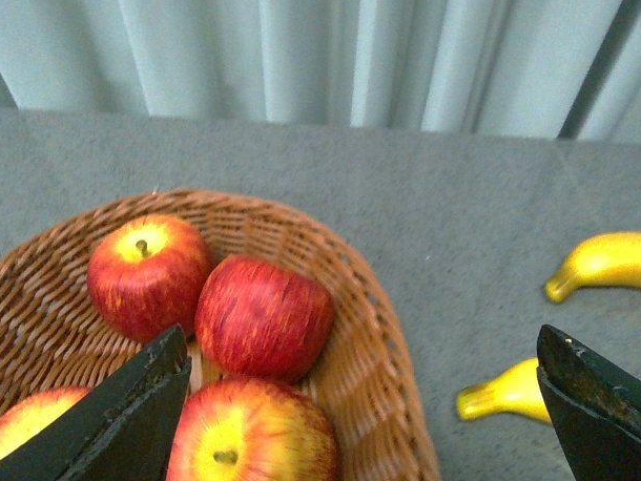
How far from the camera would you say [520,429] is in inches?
9.44

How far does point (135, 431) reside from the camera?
0.073m

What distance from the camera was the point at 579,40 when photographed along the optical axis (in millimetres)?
417

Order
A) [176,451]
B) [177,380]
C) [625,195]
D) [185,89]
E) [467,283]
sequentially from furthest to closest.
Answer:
1. [185,89]
2. [625,195]
3. [467,283]
4. [176,451]
5. [177,380]

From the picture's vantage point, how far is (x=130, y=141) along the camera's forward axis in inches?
17.84

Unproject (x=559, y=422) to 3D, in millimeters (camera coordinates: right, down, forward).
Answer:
(50, 38, 88)

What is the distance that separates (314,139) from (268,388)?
0.343 metres

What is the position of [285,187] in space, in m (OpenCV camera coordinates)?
(-0.033, -0.050, 0.400)

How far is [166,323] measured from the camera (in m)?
0.223

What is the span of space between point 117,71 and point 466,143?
0.423 metres

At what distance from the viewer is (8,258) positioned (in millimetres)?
234

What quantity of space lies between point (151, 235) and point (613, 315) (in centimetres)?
31.9

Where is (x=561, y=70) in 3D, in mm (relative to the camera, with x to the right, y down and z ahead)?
(253, -178, 439)

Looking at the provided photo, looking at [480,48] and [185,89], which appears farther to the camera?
[185,89]

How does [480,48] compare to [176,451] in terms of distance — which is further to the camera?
[480,48]

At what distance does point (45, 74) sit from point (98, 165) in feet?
0.504

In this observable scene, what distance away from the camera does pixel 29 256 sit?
0.241 meters

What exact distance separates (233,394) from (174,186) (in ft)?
0.884

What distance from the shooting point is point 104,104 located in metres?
0.527

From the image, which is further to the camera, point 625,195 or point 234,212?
point 625,195

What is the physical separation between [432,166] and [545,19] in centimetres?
18.2

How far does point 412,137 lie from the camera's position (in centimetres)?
48.2

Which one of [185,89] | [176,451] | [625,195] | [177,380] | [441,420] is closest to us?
[177,380]
